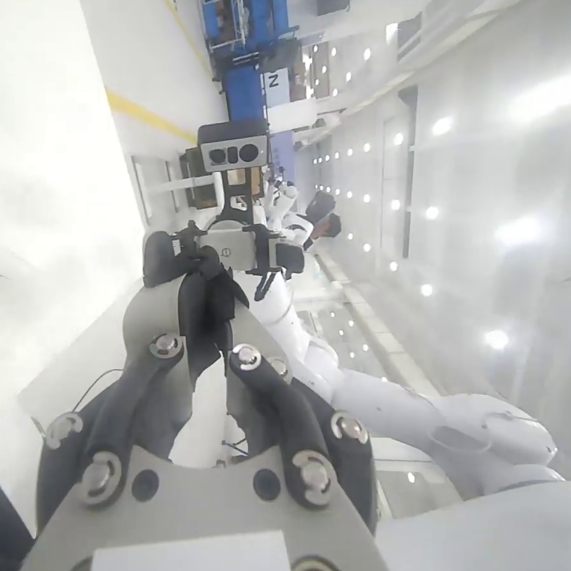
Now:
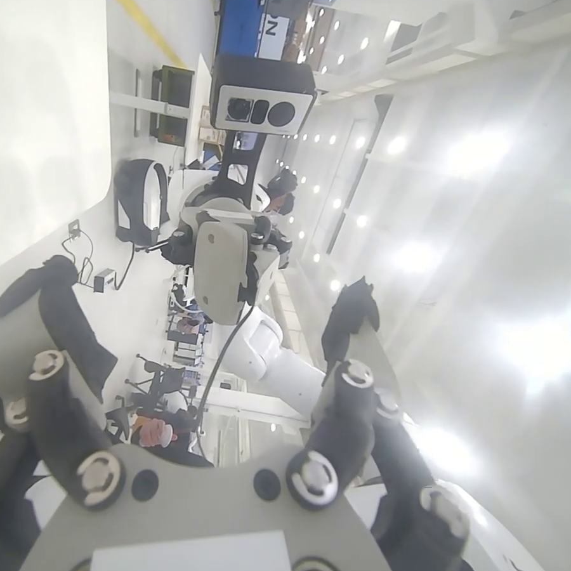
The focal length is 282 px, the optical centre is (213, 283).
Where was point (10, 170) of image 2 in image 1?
[69, 263]
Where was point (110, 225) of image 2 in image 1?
hidden
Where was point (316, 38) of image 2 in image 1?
[318, 70]
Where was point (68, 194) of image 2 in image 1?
[116, 269]
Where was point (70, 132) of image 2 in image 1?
[109, 223]
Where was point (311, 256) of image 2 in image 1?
[387, 266]
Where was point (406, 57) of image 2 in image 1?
[417, 46]
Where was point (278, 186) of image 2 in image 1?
[317, 209]
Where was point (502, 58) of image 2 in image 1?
out of view
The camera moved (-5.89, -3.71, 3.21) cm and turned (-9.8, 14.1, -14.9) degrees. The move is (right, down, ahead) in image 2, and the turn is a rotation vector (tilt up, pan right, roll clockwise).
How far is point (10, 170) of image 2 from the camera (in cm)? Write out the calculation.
In image 1: (69, 263)
Lens distortion: small
Without the rotation = (69, 263) rotated by (9.8, -14.1, 14.9) degrees = (-22, 150)
Parallax in x = -22 - 10 = -32 px
Pixels from centre = -22 - 213 = -235 px
Depth = (focal length * move right - pixels from centre * move ahead) / parallax = (282 * (-5.89) - (-235) * 3.21) / (-32) = (-1660.98 - (-754.35)) / (-32) = -906.63 / (-32) = 28.3 cm
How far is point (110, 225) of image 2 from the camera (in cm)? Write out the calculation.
In image 1: hidden, so can't triangulate
Depth ≈ 209.4 cm
